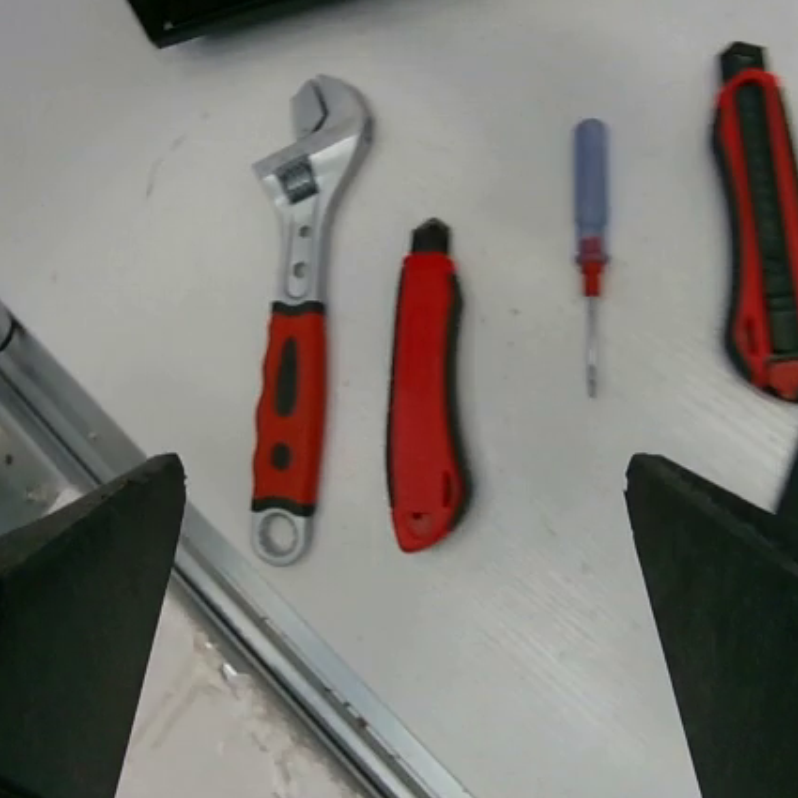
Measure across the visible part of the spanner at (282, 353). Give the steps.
Physical size: about 24.8 cm
Opposite edges: (253, 548), (324, 76)
Apparent size = sqrt((324 - 253)^2 + (548 - 76)^2) = 477 px
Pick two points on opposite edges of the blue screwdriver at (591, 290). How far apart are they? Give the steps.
Physical size: about 12.9 cm
Opposite edges: (591, 119), (591, 395)
Apparent size = 395 - 119 = 276 px
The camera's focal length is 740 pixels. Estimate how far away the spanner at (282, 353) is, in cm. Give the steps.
Depth = focal length * physical size / apparent size = 740 * 24.8 / 477 = 38.5 cm
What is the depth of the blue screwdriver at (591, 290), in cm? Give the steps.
Depth = focal length * physical size / apparent size = 740 * 12.9 / 276 = 34.6 cm
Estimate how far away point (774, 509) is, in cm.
30.7
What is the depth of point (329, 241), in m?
0.390
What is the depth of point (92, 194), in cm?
44.5
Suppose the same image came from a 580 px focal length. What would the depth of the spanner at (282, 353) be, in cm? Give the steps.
Depth = focal length * physical size / apparent size = 580 * 24.8 / 477 = 30.2 cm
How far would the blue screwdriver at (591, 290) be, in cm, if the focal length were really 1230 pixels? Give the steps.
Depth = focal length * physical size / apparent size = 1230 * 12.9 / 276 = 57.5 cm
